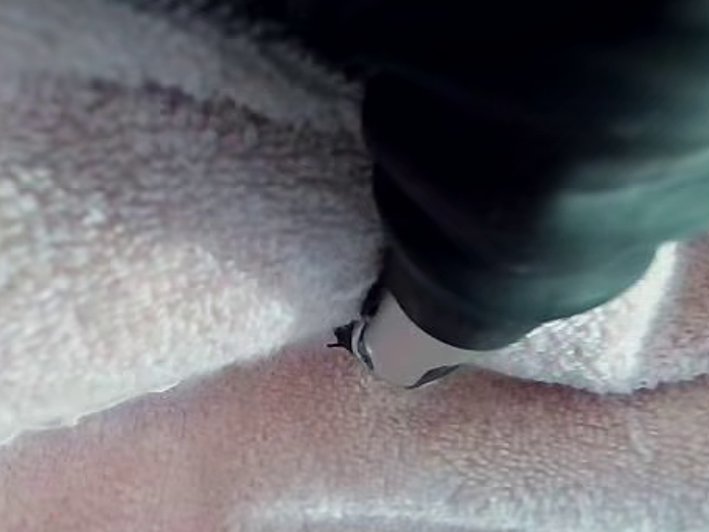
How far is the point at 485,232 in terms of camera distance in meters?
0.066

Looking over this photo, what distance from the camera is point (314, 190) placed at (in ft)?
0.283

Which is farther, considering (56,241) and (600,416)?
(600,416)

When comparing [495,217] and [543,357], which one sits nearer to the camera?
[495,217]

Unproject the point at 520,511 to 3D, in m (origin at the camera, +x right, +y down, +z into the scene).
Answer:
(0.038, 0.057, 0.110)

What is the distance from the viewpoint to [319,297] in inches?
3.47

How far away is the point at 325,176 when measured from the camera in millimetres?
86

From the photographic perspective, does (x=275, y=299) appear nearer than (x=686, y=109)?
No

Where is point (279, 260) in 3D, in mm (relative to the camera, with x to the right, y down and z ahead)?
(-14, -1, 85)

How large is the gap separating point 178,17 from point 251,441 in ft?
0.307

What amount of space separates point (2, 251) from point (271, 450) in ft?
0.240

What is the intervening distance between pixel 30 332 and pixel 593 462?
118 mm

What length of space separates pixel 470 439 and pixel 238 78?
0.298 ft

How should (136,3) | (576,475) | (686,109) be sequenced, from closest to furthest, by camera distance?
1. (686,109)
2. (136,3)
3. (576,475)

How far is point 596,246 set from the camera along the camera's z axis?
7.1cm

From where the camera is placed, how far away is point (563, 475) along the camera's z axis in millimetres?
106

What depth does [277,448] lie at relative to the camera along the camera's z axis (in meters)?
0.115

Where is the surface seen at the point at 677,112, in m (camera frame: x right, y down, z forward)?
(0.033, -0.016, 0.051)

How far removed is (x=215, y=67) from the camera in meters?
0.081

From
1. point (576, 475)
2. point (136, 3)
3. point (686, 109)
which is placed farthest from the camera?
point (576, 475)

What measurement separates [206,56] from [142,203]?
1.09 inches

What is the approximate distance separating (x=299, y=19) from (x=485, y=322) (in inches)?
2.20

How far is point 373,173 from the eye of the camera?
77 mm
